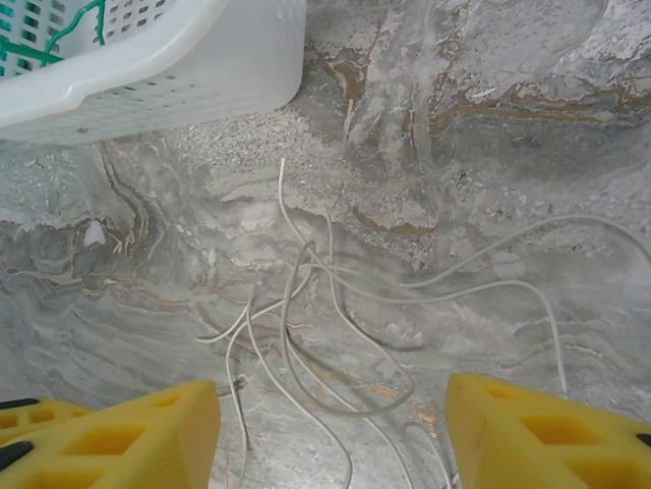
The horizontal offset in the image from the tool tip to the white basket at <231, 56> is 0.036 m left.
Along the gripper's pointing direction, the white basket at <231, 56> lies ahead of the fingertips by 0.090 m.
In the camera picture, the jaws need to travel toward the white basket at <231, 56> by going up.
